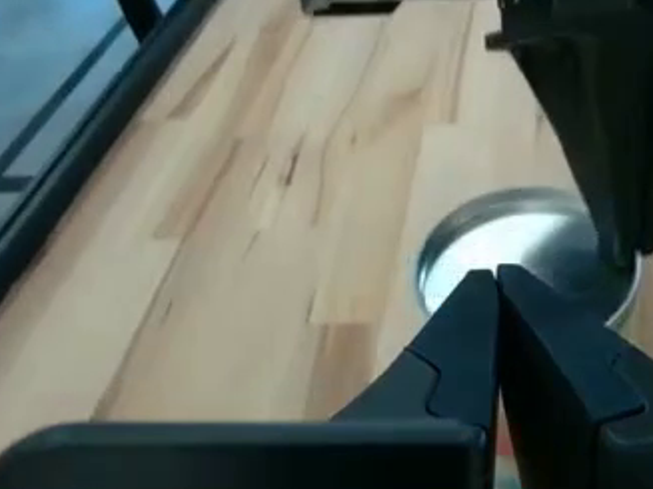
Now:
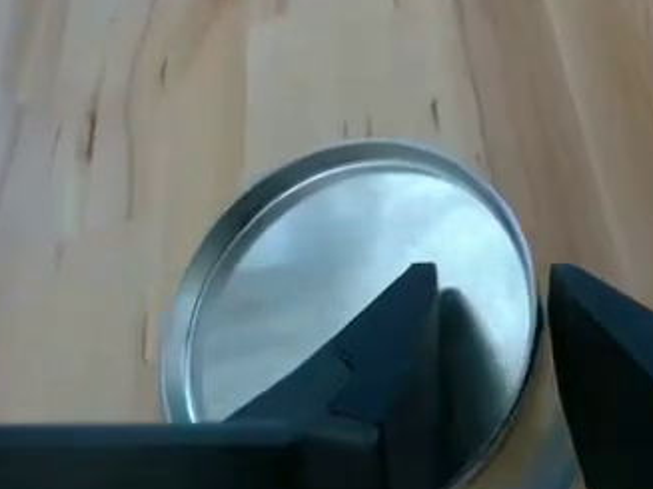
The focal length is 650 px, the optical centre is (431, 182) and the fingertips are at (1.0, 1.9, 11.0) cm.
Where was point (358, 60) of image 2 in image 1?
[504, 164]
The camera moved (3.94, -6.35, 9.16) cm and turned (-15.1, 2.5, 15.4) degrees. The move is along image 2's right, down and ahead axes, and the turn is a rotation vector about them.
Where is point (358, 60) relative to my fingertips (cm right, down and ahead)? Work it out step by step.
Match in image 1: (504, 164)
Lens distortion: small
Corrected for the turn = (504, 164) rotated by (15.1, -2.5, -15.4) degrees = (447, -26)
Parallax in x = 447 - 358 = 89 px
Pixels from centre = 447 - 431 = 16 px
Depth = (focal length * move right - pixels from centre * move ahead) / parallax = (650 * 3.94 - 16 * 9.16) / 89 = (2561 - 146.56) / 89 = 2414.44 / 89 = 27.1 cm
Right of the camera = (x - centre x) * depth / focal length = (358 - 431) * 27.1 / 650 = -3.0 cm
Down from the camera = (y - centre y) * depth / focal length = (60 - 182) * 27.1 / 650 = -5.1 cm
From the fingertips = (right, down, depth) - fingertips = (-3.0, -5.1, 27.1) - (1.0, 1.9, 11.0) = (-4.0, -7.0, 16.1) cm
Is that point where the fingertips would close? no
